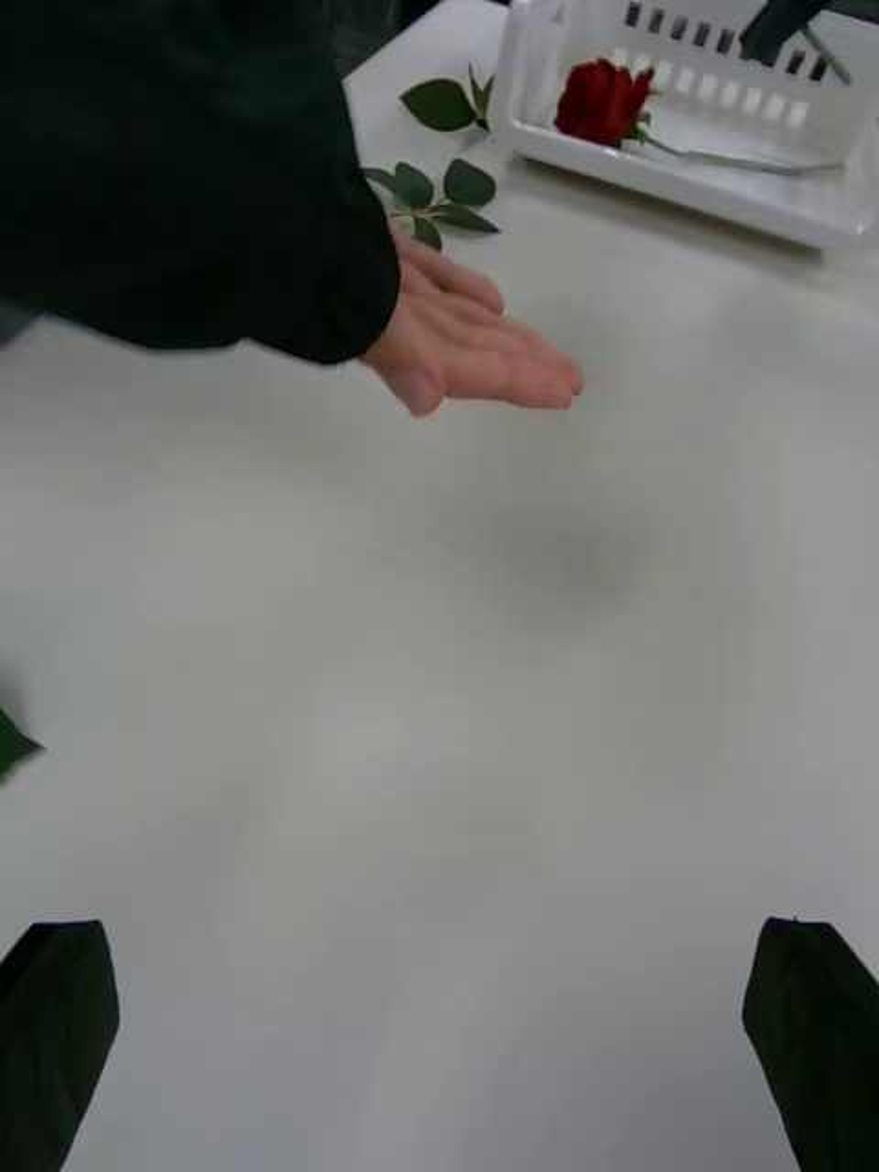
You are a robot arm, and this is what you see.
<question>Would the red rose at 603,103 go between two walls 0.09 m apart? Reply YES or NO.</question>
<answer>YES.</answer>
